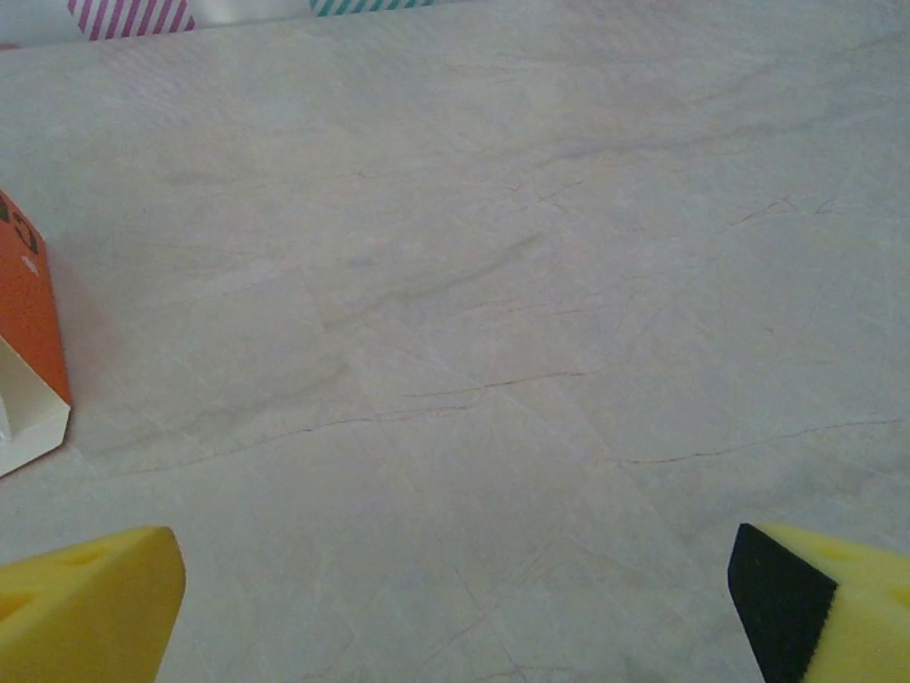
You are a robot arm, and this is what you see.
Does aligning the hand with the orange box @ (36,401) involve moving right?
nope
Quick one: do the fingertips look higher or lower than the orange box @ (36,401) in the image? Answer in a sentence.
The fingertips are lower in the image.
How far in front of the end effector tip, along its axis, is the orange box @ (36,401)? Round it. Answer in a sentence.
Projected onto the approach axis, the distance from the fingertips to the orange box @ (36,401) comes to 9 centimetres.
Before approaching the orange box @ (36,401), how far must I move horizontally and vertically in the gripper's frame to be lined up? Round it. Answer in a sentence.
Aligning the claw with the orange box @ (36,401) in the gripper frame takes 14 centimetres to the left and 3 centimetres down.
